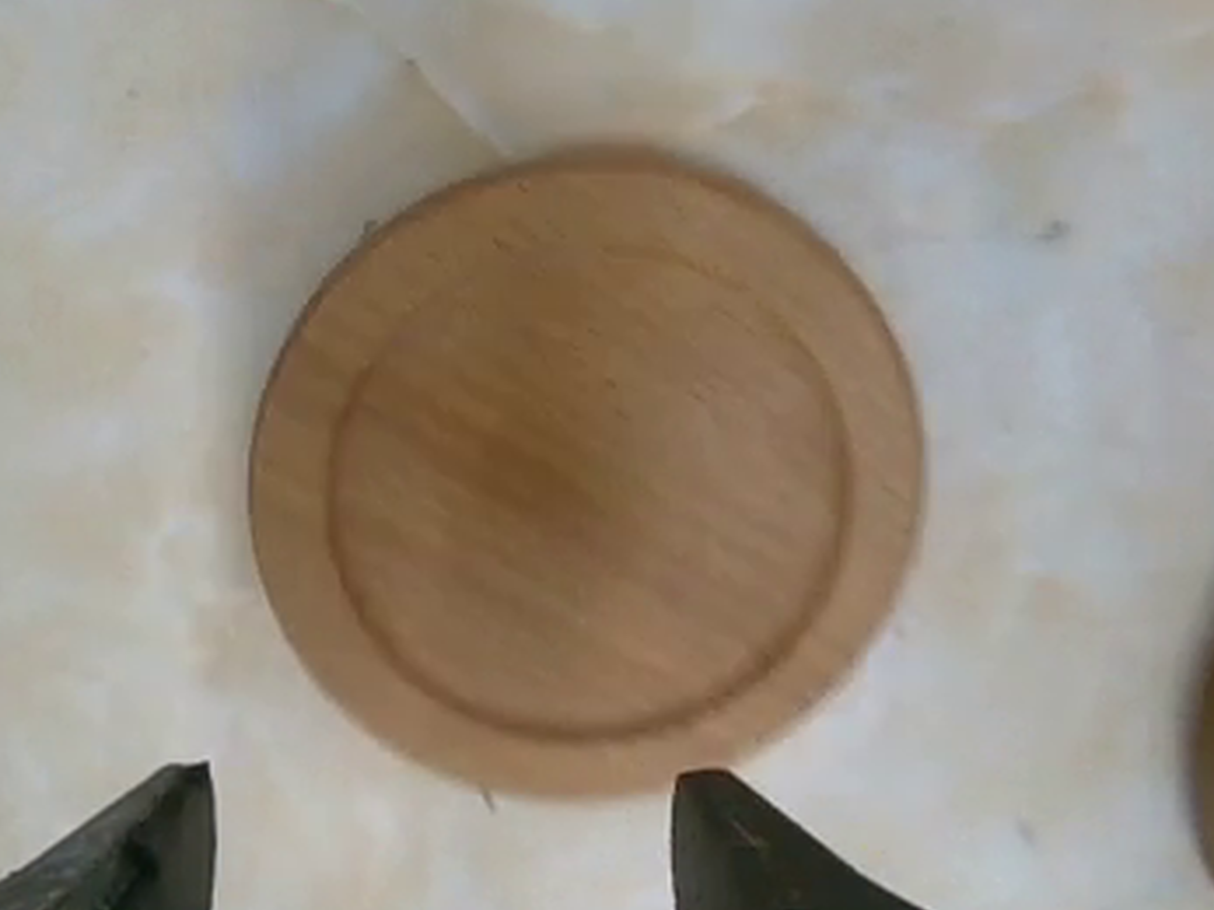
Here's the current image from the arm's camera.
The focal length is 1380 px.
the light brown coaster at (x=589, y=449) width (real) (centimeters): 8.8
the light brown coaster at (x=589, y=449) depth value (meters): 0.179
